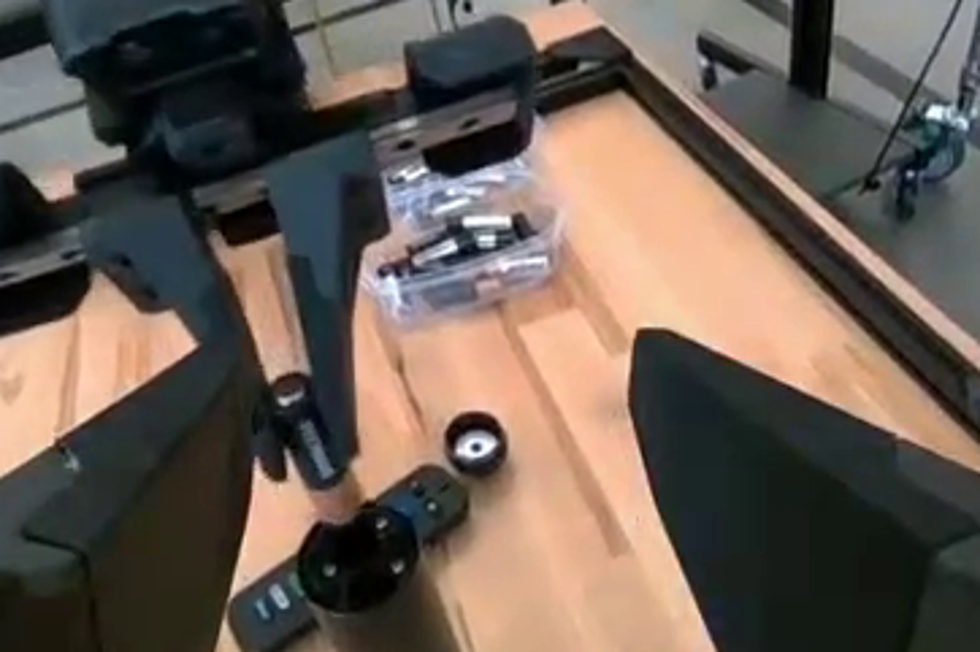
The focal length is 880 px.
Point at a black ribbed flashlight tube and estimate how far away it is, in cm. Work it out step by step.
Location: (366, 585)
Opposite edges: (331, 640), (439, 598)
Apparent size = sqrt((439 - 331)^2 + (640 - 598)^2) = 116 px
Real size: about 3.4 cm
Depth = focal length * real size / apparent size = 880 * 3.4 / 116 = 25.8 cm
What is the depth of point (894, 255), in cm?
155.0
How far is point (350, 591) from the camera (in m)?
0.235
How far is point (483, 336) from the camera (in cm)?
58.8
